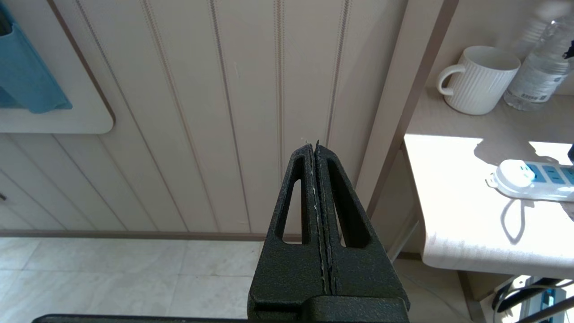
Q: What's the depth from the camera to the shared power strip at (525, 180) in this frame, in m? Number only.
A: 0.40
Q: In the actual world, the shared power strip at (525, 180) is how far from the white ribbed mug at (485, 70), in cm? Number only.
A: 19
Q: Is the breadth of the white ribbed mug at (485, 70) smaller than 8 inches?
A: Yes.
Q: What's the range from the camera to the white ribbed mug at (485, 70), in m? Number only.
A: 0.47
